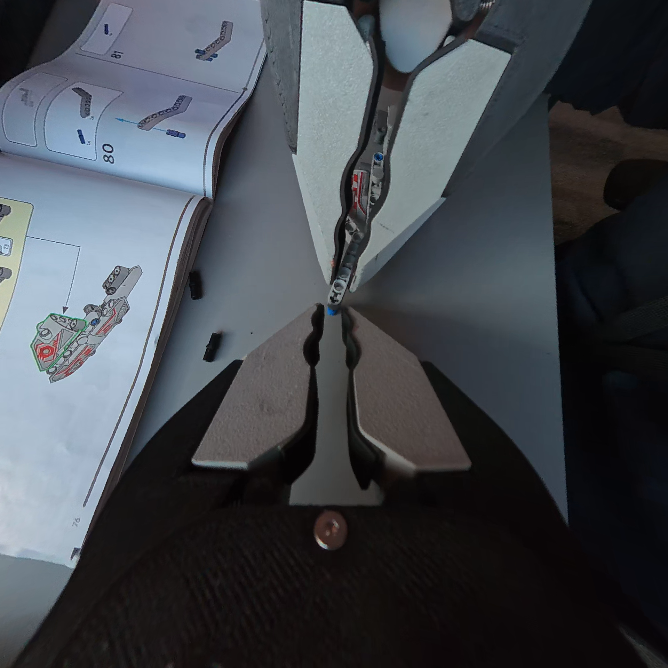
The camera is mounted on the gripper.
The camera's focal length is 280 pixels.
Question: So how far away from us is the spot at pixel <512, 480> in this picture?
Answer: 2.4 inches

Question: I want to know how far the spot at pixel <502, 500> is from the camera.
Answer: 2.3 inches

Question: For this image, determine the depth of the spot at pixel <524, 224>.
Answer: 7.9 inches

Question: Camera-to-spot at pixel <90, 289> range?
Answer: 5.9 inches

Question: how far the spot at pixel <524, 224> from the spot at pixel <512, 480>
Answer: 7.9 inches

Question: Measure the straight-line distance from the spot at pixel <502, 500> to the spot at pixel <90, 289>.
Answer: 7.7 inches

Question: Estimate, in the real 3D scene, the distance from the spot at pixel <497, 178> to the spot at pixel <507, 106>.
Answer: 5.6 inches

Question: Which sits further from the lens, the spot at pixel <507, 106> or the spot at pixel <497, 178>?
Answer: the spot at pixel <497, 178>

